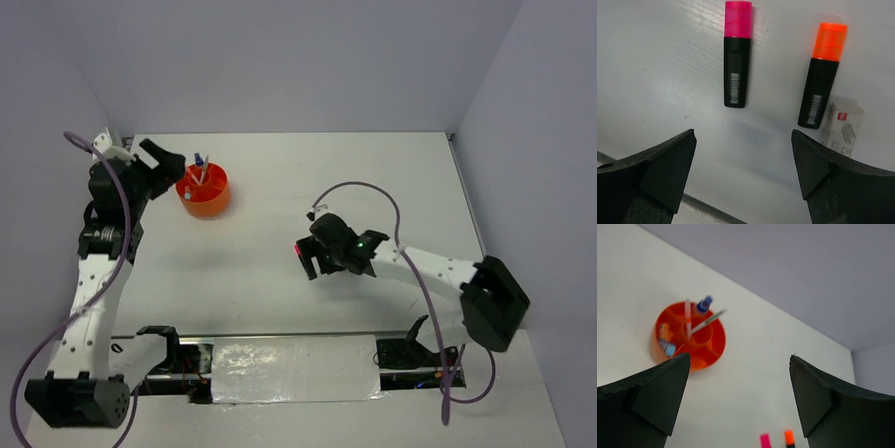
> side-to-side offset of the orange highlighter at x=821, y=79 from fingertips
Use millimeters.
76 to the right
> How far sideways must you move the gripper to be aligned with the pink highlighter at x=736, y=60, in millimeters?
8 to the left
> If the gripper moves 10 millimetres in the direction it points, is it still short of the white eraser at x=842, y=127, or not?
Yes
> How far forward along the tool axis does the orange highlighter at x=821, y=79 sit relative to the gripper's fingertips, in millimeters?
58
